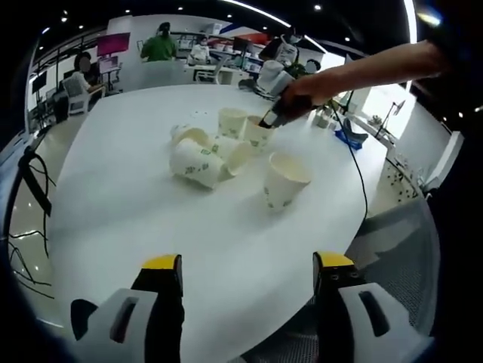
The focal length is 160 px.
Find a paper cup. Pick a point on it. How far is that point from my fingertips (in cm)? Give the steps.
Where the fingertips would meet: at (242, 242), depth ≈ 12.4 cm
Paper cup: at (284, 193), depth ≈ 22.8 cm
Ahead = object depth - fingertip depth = 22.8 - 12.4 = 10.4 cm
Right of the fingertips ≈ 5.8 cm
Down from the fingertips ≈ -3.3 cm
Straight-line distance = √(ahead² + right² + down²) = √(10.4² + 5.8² + (-3.3)²) = 12.4 cm
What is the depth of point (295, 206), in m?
0.304
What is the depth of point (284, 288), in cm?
18.3
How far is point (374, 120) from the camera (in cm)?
256.2
